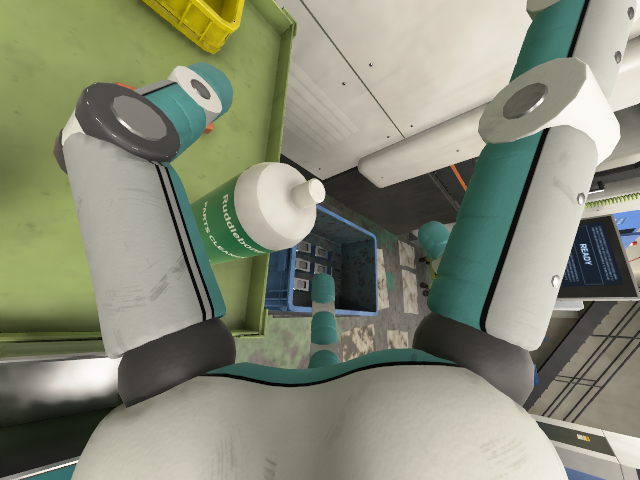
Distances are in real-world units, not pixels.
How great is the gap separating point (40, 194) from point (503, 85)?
1.314 m

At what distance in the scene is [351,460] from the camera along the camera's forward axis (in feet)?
0.092

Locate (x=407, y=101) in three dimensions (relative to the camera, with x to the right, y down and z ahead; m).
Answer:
(0.368, -0.582, 1.024)

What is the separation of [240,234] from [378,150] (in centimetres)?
131.2

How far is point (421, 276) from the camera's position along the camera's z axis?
337.5 cm

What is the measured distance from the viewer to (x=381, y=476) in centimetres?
2.6

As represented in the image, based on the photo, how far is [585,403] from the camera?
22.194ft

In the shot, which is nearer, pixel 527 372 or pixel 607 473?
pixel 527 372

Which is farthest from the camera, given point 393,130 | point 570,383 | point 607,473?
point 570,383

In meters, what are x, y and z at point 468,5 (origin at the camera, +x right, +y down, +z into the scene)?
(0.429, -0.678, 0.704)

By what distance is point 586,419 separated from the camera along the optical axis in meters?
6.685

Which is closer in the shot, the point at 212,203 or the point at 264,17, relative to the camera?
the point at 212,203

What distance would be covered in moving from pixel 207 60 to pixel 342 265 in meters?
0.816

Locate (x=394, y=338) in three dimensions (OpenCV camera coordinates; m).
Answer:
(0.757, 1.001, 2.476)

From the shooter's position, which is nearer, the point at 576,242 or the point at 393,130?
the point at 393,130

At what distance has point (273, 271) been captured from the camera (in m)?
0.666

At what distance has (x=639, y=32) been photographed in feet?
2.461

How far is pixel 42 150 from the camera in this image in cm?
20.9

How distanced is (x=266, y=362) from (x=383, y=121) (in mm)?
1370

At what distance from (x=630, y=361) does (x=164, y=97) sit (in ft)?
35.865

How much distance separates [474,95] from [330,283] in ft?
3.875

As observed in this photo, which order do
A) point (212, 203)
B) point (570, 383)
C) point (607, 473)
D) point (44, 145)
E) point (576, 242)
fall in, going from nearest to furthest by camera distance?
point (212, 203)
point (44, 145)
point (576, 242)
point (607, 473)
point (570, 383)

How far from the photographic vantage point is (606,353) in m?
6.742
